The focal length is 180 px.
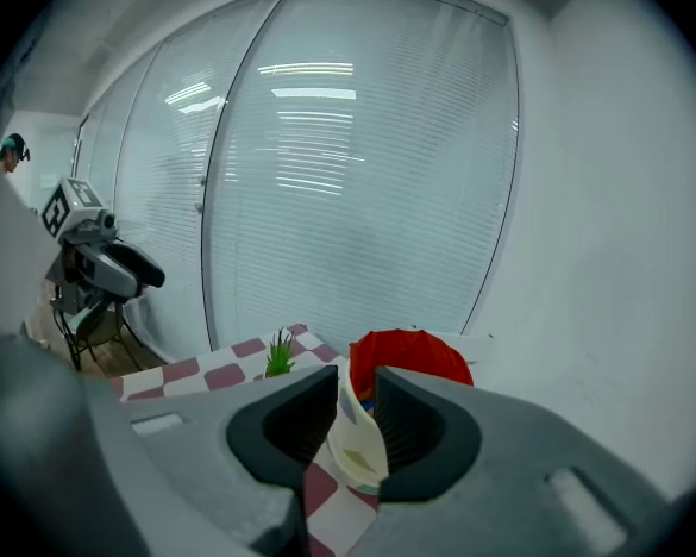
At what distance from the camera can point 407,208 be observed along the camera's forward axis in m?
0.515

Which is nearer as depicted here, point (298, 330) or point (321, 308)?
point (298, 330)

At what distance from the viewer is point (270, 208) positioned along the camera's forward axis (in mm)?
569

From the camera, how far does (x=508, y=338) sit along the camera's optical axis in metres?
0.514

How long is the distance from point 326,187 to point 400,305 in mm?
455

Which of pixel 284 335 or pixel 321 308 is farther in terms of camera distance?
pixel 321 308

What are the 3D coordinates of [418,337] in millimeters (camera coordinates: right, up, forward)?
(114, -96, 273)

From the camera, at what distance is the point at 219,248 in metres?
0.633

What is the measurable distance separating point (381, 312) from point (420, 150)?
543mm

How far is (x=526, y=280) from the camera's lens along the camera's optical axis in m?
0.463

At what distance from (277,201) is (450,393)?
0.648 m

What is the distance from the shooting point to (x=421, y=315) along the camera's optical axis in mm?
590

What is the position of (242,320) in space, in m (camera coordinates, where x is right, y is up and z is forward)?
(-0.455, -0.179, 0.706)

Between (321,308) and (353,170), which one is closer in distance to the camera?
(353,170)

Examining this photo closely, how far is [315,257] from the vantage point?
1.946 ft

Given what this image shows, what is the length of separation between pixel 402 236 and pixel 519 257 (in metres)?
0.414

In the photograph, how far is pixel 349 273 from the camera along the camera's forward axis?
59.1 centimetres

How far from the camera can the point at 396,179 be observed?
49.6 centimetres

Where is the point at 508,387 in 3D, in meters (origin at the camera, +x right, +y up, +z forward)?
(0.629, -0.434, 0.491)

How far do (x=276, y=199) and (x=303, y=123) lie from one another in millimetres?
271

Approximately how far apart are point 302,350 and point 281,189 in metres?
0.506
